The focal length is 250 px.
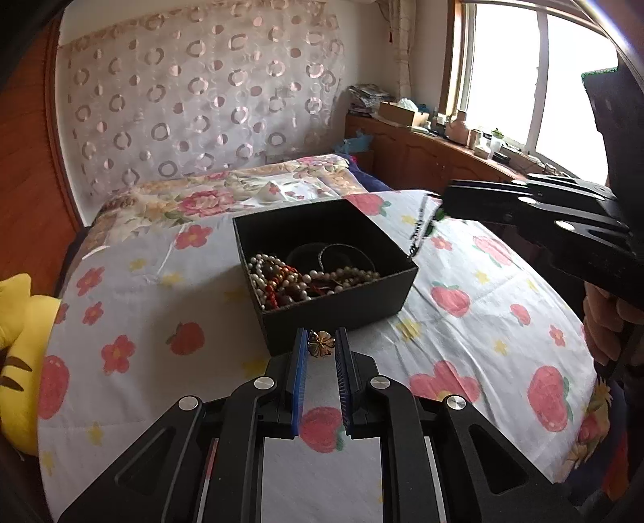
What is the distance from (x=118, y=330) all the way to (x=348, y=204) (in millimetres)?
279

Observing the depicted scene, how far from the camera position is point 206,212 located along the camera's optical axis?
34.23 inches

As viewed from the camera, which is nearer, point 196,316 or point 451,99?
point 196,316

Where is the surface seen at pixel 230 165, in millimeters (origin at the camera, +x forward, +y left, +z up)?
(1810, 753, 897)

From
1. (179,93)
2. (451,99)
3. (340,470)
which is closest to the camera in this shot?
(340,470)

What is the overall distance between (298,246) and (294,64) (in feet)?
6.573

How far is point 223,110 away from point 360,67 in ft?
4.137

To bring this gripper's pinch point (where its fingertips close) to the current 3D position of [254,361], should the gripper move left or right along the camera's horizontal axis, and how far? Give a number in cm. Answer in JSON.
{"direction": "left", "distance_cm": 5.2}

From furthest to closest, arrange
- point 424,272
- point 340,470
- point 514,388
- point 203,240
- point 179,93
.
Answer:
point 179,93
point 203,240
point 424,272
point 514,388
point 340,470

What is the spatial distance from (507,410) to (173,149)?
84.93 inches

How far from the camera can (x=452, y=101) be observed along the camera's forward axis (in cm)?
140.4

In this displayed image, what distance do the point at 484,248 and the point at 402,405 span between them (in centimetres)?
35.4

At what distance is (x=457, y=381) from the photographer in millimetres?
170

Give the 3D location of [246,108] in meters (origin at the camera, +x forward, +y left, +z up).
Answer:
(1.554, 0.585, 1.285)

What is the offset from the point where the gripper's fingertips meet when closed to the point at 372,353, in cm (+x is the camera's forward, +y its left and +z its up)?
(6.1, -4.2, -3.0)

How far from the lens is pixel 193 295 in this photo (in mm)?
225

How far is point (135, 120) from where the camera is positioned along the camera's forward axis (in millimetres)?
1160

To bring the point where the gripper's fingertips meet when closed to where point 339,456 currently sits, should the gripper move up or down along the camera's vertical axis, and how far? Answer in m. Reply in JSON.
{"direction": "down", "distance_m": 0.085}

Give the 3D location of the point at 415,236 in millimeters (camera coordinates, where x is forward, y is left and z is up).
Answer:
(324, -130, 52)

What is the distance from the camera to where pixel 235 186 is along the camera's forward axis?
1.064 m

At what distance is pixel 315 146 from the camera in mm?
1989

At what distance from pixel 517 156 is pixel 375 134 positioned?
1091 millimetres

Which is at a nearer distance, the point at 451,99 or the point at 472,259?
the point at 472,259

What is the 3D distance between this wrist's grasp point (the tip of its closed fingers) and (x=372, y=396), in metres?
0.061

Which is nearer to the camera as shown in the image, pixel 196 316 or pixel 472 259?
pixel 196 316

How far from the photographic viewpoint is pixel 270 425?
0.206ft

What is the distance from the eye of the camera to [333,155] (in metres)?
1.354
